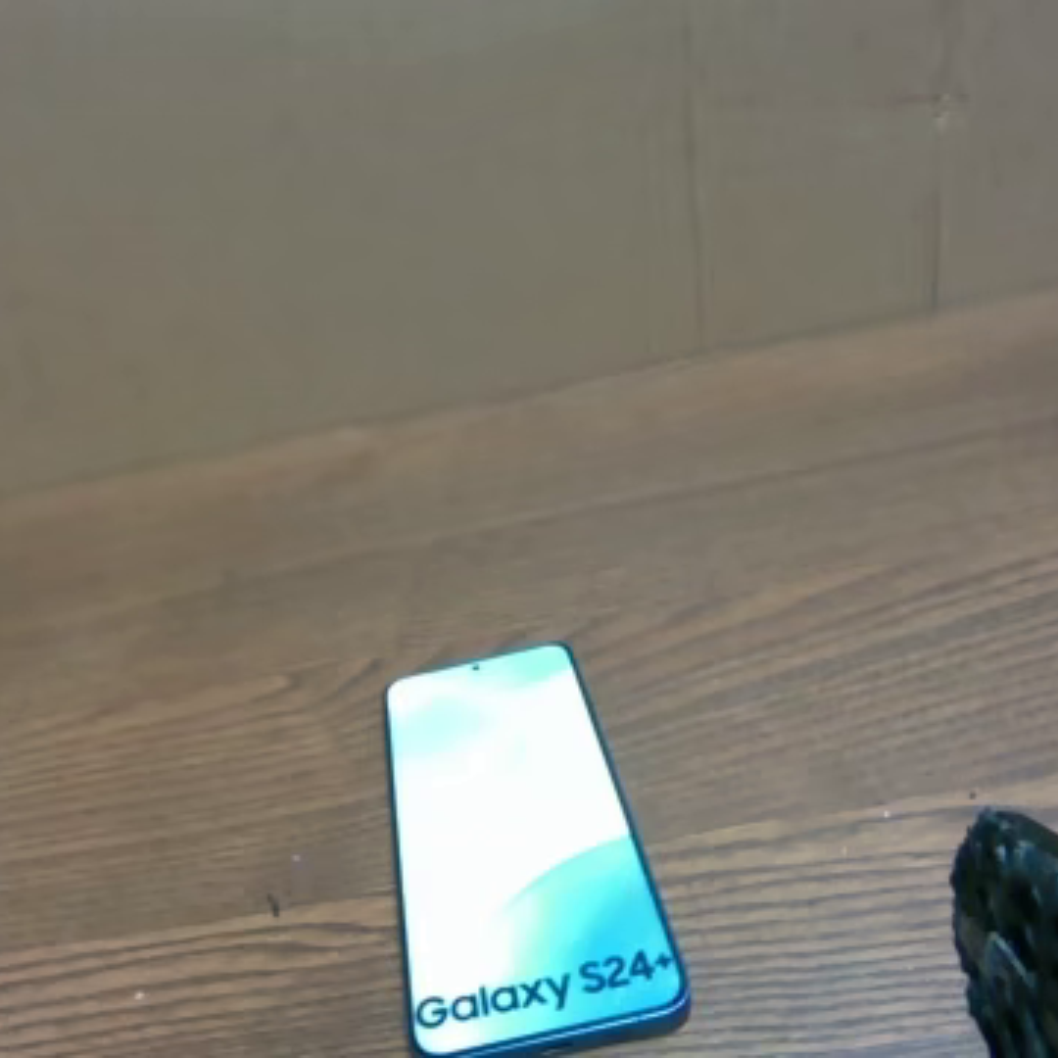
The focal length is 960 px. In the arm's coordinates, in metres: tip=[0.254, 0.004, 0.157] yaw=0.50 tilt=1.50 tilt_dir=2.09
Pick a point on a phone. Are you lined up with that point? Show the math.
Phone: pixel (545, 971)
Going straight down, the gripper lands: below the image
Offset right in the image ≈ 0.001 m
Offset up in the image ≈ 0.100 m
Image right, in the arm's axes = (cos(yaw), sin(yaw)) = (cos(0.50), sin(0.50)) = (0.878, 0.479)
Image up, in the arm's axes = (-sin(yaw), cos(yaw)) = (-0.479, 0.878)
Move = offset right × image right + offset up × image up = 0.001 × (0.878, 0.479) + 0.100 × (-0.479, 0.878) = (-0.047, 0.088) m
Goal = tip + move = (0.254, 0.004) + (-0.047, 0.088) = (0.207, 0.092) m
Length of the move = √((-0.047)² + 0.088²) = 0.100 m
Lined up (within 0.02 m)? 0.100 ≥ 0.02, so no
